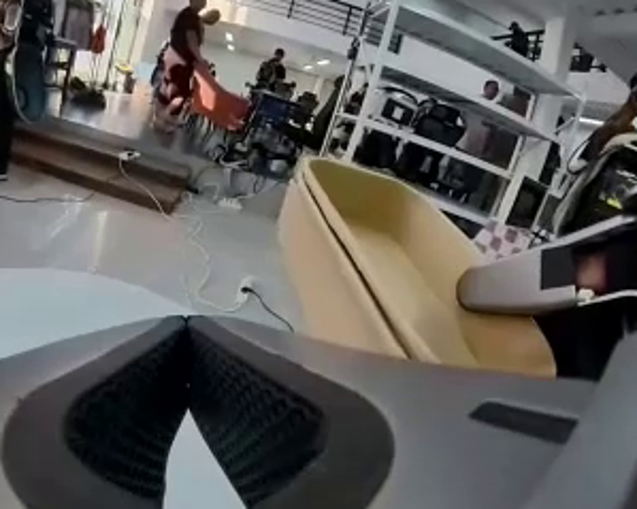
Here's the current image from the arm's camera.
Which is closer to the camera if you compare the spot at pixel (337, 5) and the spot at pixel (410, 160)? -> The spot at pixel (410, 160), by the look of it.
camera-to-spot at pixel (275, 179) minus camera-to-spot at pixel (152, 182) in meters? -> Looks like 0.64 metres.
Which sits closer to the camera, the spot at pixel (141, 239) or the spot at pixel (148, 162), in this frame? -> The nearer one is the spot at pixel (141, 239).
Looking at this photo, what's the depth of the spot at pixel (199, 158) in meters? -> 2.45 metres from the camera.
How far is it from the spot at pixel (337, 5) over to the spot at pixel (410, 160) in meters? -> approx 3.63 metres
